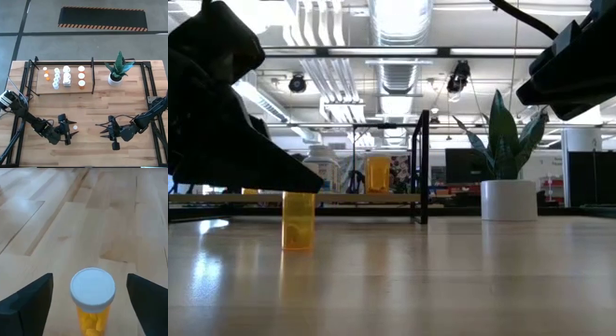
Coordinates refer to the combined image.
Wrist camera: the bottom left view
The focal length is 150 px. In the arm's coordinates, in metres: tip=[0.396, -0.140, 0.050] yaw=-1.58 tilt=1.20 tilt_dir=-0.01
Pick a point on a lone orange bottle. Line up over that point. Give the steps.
Lone orange bottle: at (92, 300)
Going straight down, the gripper lands at: (87, 310)
Error right in the image ≈ -0.002 m
Error up in the image ≈ -0.026 m, ignoring height (the point only appears above the landing spot because of the viewpoint)
Image right, in the arm's axes = (cos(yaw), sin(yaw)) = (cos(-1.58), sin(-1.58)) = (-0.009, -1.000)
Image up, in the arm's axes = (-sin(yaw), cos(yaw)) = (1.000, -0.009)
Move = error right * image right + error up * image up = -0.002 * (-0.009, -1.000) + (-0.026) * (1.000, -0.009) = (-0.026, 0.002) m
New position = tip + move = (0.396, -0.140) + (-0.026, 0.002) = (0.370, -0.138) m
Distance to move = sqrt((-0.026)^2 + 0.002^2) = 0.026 m
Lined up before moving (within 0.02 m)? 0.026 >= 0.02, so no
